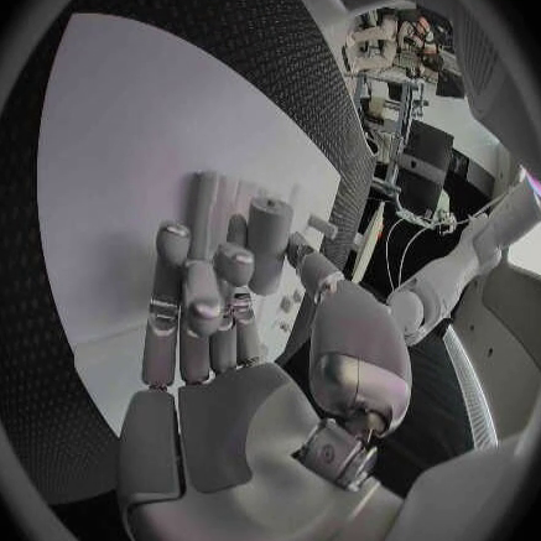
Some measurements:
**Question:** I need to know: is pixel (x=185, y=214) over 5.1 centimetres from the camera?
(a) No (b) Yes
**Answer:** b

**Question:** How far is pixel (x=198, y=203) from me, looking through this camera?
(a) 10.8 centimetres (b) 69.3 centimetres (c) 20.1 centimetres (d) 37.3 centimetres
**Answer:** a

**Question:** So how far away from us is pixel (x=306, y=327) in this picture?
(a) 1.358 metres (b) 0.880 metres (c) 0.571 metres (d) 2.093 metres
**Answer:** c

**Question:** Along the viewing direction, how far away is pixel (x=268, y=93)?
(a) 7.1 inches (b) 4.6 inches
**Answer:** b

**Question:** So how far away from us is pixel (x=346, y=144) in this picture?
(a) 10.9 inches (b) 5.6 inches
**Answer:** a

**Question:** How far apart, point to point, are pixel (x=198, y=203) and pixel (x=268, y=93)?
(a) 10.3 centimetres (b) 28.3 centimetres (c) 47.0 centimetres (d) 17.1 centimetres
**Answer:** a

